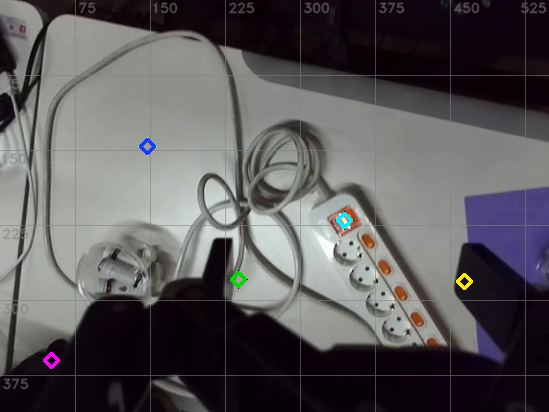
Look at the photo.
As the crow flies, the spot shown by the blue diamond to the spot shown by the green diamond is 24.7 centimeters.
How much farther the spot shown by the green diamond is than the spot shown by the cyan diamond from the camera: 8.7 centimeters.
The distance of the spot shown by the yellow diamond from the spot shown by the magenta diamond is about 74.1 centimeters.
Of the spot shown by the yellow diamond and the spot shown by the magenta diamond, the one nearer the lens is the spot shown by the yellow diamond.
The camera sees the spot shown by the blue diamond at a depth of 64.3 centimeters.
